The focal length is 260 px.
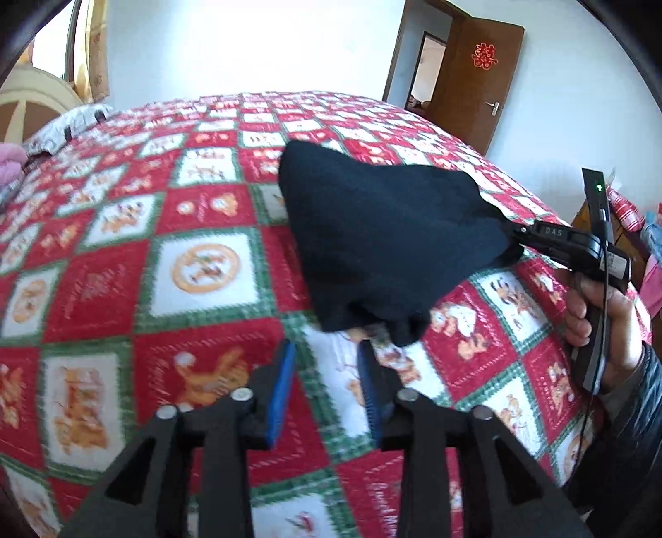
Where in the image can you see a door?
(475, 78)

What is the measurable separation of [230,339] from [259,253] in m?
0.076

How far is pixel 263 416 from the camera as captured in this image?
69 millimetres

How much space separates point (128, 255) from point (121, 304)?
51 millimetres

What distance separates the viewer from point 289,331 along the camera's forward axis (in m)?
0.147

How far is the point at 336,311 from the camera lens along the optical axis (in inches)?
5.81

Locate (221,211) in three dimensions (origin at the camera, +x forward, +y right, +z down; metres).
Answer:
(0.218, -0.094, -0.066)

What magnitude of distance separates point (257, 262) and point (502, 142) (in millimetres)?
2616

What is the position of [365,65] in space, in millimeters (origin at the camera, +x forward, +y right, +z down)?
(1629, 379, -1935)

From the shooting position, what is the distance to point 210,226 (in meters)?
0.198

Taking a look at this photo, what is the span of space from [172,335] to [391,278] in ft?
0.432

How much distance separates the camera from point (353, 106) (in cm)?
81.3

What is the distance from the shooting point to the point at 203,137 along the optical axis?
365 mm

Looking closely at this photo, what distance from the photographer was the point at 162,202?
0.212m

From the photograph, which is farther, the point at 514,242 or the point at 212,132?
the point at 212,132

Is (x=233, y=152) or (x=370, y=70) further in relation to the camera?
(x=370, y=70)

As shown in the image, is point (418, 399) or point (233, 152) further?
point (233, 152)

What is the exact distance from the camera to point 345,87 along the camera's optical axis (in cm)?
176.7
